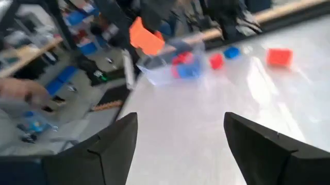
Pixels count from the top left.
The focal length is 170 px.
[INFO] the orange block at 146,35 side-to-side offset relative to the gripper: 3 centimeters left
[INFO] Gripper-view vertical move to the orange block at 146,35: up
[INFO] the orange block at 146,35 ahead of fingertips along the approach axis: 10 centimeters
